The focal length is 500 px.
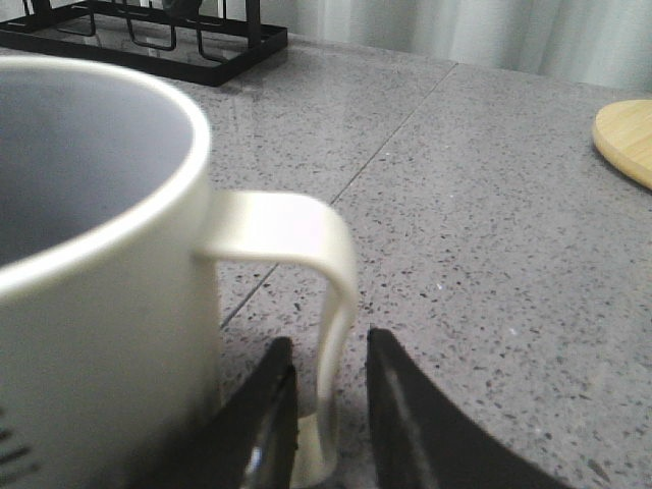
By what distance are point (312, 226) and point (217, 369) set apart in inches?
1.63

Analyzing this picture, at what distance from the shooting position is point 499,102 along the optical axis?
1.205ft

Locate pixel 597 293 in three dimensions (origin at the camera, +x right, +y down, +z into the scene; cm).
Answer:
(10.7, 2.4, 19.7)

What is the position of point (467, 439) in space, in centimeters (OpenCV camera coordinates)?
(2.0, 2.9, 7.1)

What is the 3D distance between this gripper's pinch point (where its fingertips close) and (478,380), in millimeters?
65

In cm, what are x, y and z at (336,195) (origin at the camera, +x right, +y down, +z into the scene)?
(0.7, -1.9, 25.0)

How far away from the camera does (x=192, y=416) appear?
0.285 ft

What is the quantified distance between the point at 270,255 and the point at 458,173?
22.1 centimetres

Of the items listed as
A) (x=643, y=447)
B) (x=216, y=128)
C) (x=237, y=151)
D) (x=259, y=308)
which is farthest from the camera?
(x=216, y=128)

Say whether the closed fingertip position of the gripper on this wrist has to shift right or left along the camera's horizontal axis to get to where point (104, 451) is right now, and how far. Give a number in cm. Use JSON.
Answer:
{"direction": "left", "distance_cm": 3.3}

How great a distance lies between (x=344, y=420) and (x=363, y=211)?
4.47 inches

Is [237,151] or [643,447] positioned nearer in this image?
[643,447]

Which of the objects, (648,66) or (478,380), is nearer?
(478,380)

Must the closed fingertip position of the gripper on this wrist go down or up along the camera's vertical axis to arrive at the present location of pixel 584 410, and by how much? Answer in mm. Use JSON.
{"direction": "down", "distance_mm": 22}

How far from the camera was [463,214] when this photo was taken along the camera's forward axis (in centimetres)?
24.0

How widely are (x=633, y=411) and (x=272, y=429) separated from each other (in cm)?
12.8

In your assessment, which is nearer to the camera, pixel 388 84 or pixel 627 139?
pixel 627 139

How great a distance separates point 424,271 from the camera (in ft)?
0.667

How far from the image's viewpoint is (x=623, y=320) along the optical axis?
0.186 metres

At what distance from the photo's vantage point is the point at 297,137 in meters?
0.304

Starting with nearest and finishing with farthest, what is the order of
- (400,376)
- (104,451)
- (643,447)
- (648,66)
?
(104,451), (400,376), (643,447), (648,66)

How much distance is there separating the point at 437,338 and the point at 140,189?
11.5cm

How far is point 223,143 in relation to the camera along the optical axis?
291 mm

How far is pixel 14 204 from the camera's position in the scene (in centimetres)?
11.1

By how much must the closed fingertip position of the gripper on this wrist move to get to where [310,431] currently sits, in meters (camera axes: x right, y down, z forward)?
(-0.006, 0.017, 0.009)

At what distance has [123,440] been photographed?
0.072 metres
